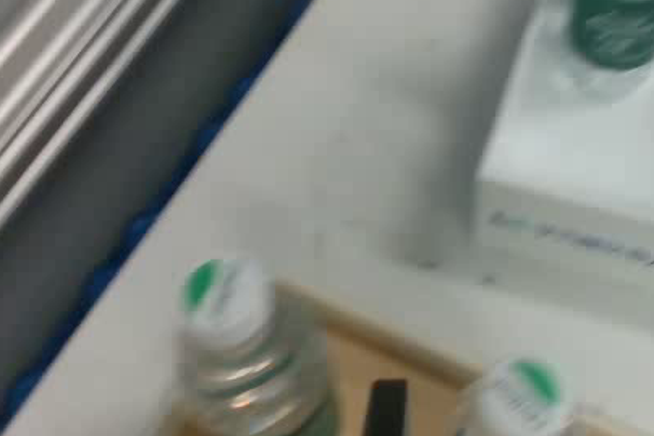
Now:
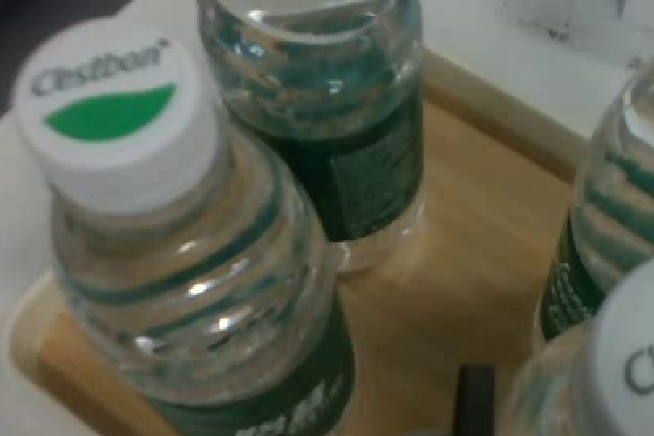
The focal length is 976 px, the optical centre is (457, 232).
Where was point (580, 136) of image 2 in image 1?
[452, 347]
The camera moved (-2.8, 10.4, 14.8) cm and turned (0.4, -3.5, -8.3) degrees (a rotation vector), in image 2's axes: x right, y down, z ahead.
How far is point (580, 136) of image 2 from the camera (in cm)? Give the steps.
Match in image 1: (452, 347)
Lens distortion: small
With the camera's turn undone = (452, 347) rotated by (-0.4, 3.5, 8.3) degrees = (494, 356)
Parallax in y = 356 − 136 = 220 px
Pixels from centre = 356 − 232 = 124 px
Depth = (focal length × move down − pixels from centre × move ahead) ÷ parallax = (976 × 10.4 − 124 × 14.8) ÷ 220 = (10150.4 − 1835.2) ÷ 220 = 8315.2 ÷ 220 = 37.8 cm
